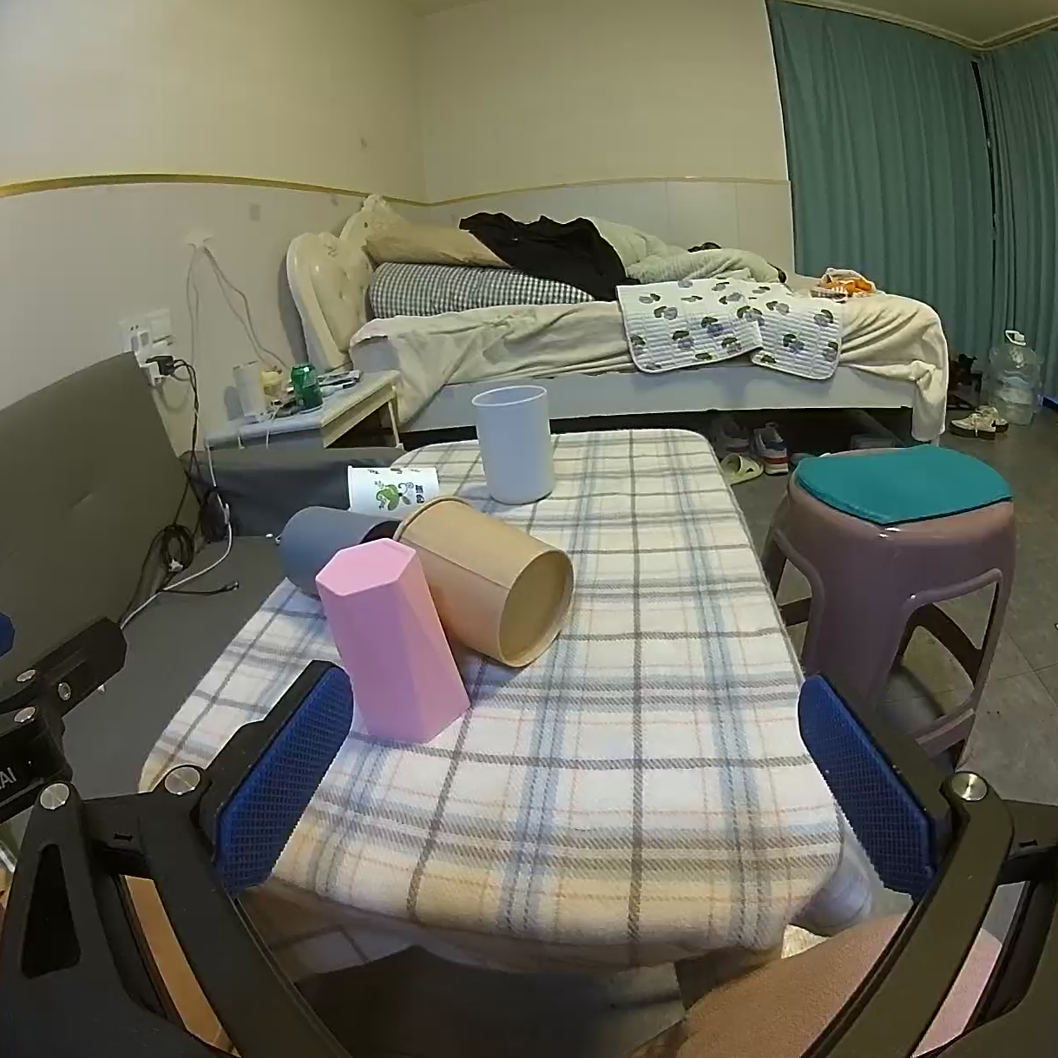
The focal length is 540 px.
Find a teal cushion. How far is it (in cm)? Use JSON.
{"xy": [914, 483], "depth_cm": 56.6}
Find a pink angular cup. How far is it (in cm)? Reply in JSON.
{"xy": [384, 621], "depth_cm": 23.3}
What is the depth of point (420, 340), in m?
1.56
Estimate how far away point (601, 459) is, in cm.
60.1
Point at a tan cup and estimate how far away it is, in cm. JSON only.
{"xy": [499, 586], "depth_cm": 27.6}
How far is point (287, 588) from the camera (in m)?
0.40
